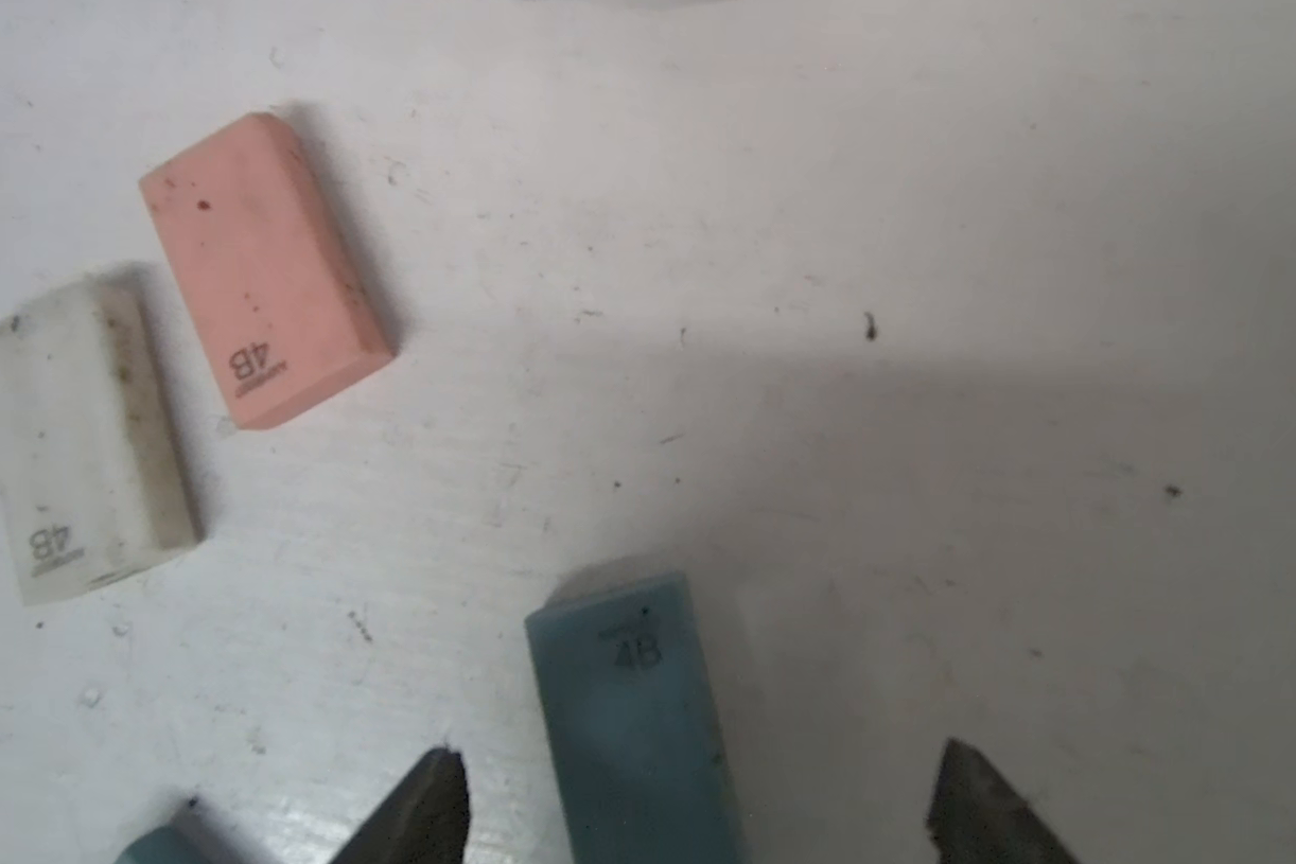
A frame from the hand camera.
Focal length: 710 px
The pink eraser at column 293, row 338 has a width of 2.7 cm.
The distance from the blue eraser at column 632, row 722 to the pink eraser at column 293, row 338 is 7.8 cm.
In the real world, the longest dimension of the pink eraser at column 293, row 338 is about 4.5 cm.
